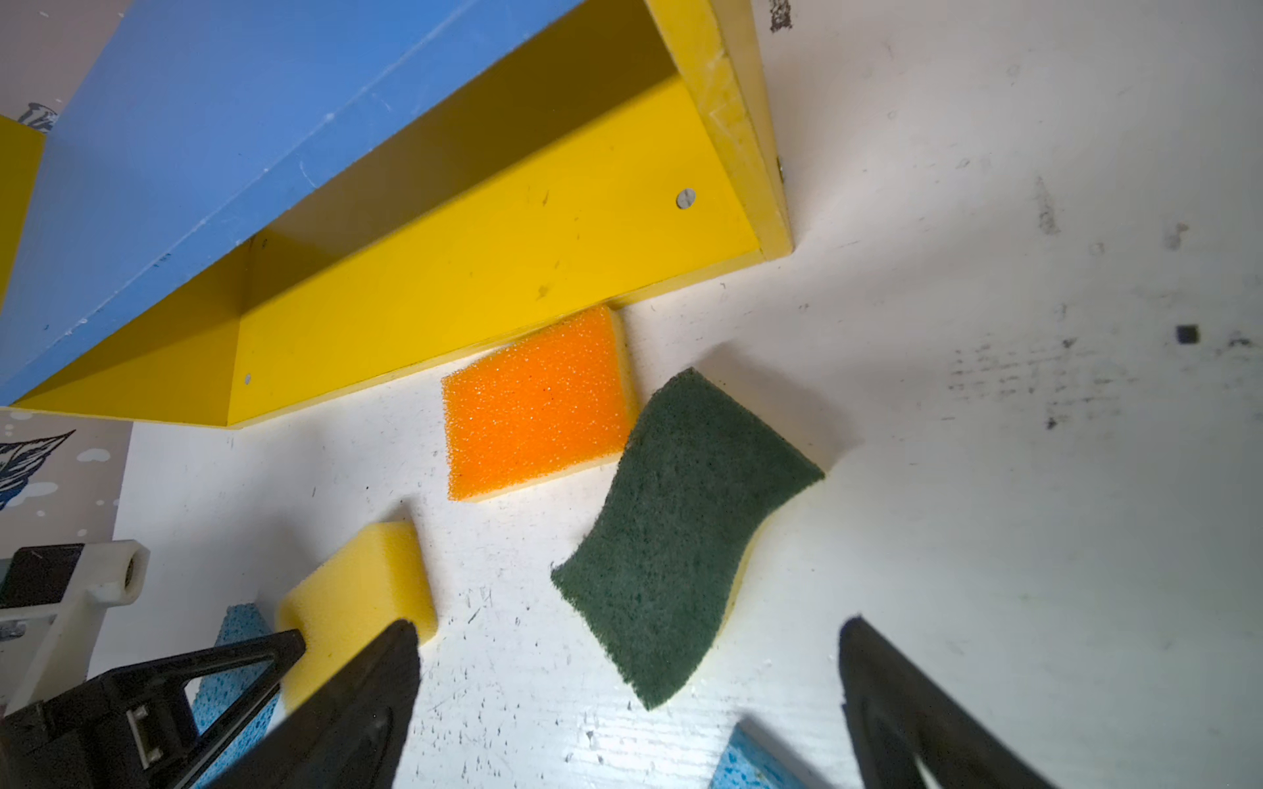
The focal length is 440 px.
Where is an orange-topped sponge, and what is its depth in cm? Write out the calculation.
Position in the image: (541, 404)
Edge pixels: (515, 344), (554, 476)
Size in the image = √((554 − 515)² + (476 − 344)²) = 138 px
Actual size ≈ 7.1 cm
Depth = focal length × actual size ÷ size in the image = 440 × 7.1 ÷ 138 = 22.6 cm
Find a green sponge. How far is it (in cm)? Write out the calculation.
Position in the image: (708, 467)
Edge pixels: (600, 642), (752, 414)
Size in the image = √((752 − 600)² + (642 − 414)²) = 274 px
Actual size ≈ 11.0 cm
Depth = focal length × actual size ÷ size in the image = 440 × 11.0 ÷ 274 = 17.7 cm
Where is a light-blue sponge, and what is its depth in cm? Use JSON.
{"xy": [243, 626], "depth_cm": 33.4}
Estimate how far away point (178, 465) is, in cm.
47.5
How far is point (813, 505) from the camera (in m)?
0.18
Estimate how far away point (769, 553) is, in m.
0.18
